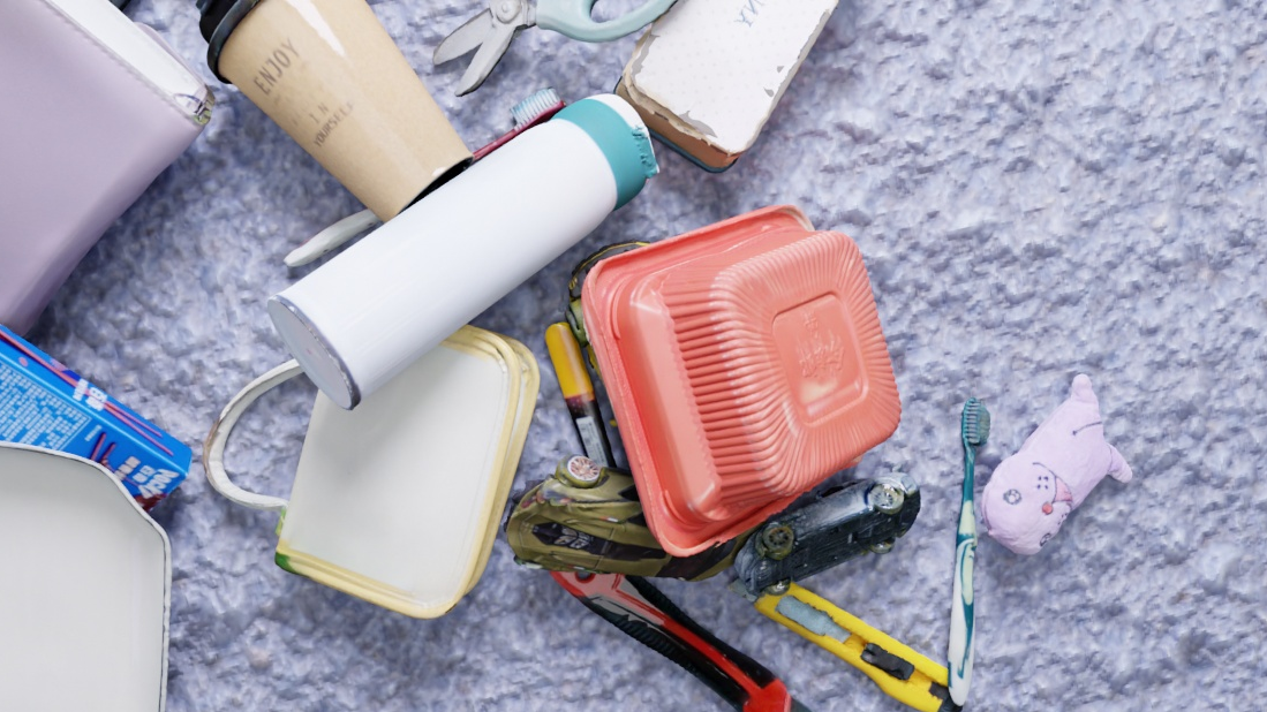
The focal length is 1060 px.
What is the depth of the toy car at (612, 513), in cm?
60.8
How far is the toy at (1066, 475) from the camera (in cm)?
64.3
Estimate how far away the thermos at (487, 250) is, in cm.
55.8
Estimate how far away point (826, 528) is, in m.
0.612
